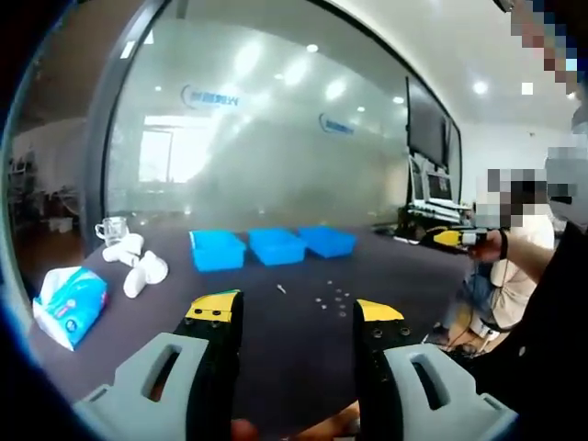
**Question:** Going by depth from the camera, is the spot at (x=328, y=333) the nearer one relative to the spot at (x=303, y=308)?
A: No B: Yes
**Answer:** B

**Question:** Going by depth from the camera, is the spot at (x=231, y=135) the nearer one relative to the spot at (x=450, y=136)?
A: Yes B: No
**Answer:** A

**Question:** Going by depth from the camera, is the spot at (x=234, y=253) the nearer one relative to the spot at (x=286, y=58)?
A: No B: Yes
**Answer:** B

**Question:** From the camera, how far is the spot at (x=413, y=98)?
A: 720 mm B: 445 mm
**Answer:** A

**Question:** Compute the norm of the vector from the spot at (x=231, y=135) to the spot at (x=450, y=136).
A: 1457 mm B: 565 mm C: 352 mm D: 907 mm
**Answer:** A

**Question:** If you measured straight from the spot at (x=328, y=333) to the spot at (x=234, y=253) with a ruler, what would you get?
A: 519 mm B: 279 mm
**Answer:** B

